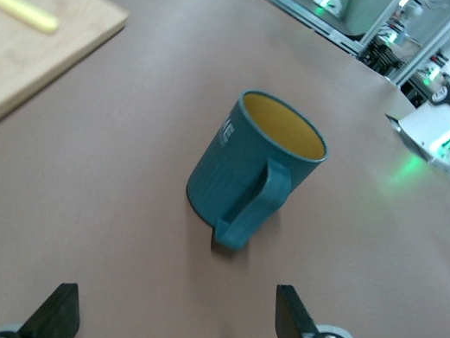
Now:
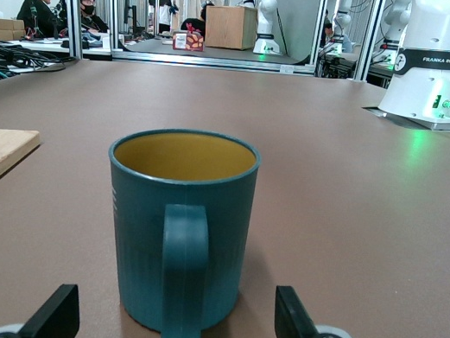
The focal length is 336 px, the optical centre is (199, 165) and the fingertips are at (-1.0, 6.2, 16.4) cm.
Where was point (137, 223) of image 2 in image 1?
[241, 159]
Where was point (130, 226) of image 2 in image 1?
[233, 157]
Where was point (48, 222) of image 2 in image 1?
[134, 109]
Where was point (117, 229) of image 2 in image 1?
[215, 152]
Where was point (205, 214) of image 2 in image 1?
[290, 176]
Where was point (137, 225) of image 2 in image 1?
[240, 160]
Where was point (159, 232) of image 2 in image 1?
[252, 171]
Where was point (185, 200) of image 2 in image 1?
[280, 161]
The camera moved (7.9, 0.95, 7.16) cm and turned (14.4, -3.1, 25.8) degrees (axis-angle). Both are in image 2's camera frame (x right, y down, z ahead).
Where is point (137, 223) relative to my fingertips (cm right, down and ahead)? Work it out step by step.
In image 1: (241, 159)
Lens distortion: small
With the camera's turn undone = (241, 159) rotated by (-14.4, 3.1, -25.8) degrees = (272, 220)
Parallax in x = 272 − 137 = 135 px
Pixels from centre = 272 − 199 = 73 px
Depth = (focal length × move right − pixels from centre × move ahead) ÷ parallax = (336 × 7.9 − 73 × 7.16) ÷ 135 = (2654.4 − 522.68) ÷ 135 = 2131.72 ÷ 135 = 15.8 cm
Right of the camera = (x − centre x) × depth ÷ focal length = (137 − 199) × 15.8 ÷ 336 = -2.9 cm
Down from the camera = (y − centre y) × depth ÷ focal length = (223 − 165) × 15.8 ÷ 336 = 2.7 cm
Offset = (right, down, depth) − fingertips = (-2.9, 2.7, 15.8) − (-1.0, 6.2, 16.4) = (-1.9, -3.5, -0.6) cm
Between the fingers? no
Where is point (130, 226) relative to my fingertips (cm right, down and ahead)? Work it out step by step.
In image 1: (233, 157)
Lens distortion: small
With the camera's turn undone = (233, 157) rotated by (-14.4, 3.1, -25.8) degrees = (264, 221)
Parallax in x = 264 − 130 = 134 px
Pixels from centre = 264 − 199 = 65 px
Depth = (focal length × move right − pixels from centre × move ahead) ÷ parallax = (336 × 7.9 − 65 × 7.16) ÷ 134 = (2654.4 − 465.4) ÷ 134 = 2189 ÷ 134 = 16.3 cm
Right of the camera = (x − centre x) × depth ÷ focal length = (130 − 199) × 16.3 ÷ 336 = -3.3 cm
Down from the camera = (y − centre y) × depth ÷ focal length = (226 − 165) × 16.3 ÷ 336 = 3.0 cm
Offset = (right, down, depth) − fingertips = (-3.3, 3.0, 16.3) − (-1.0, 6.2, 16.4) = (-2.3, -3.2, -0.1) cm
Between the fingers? no
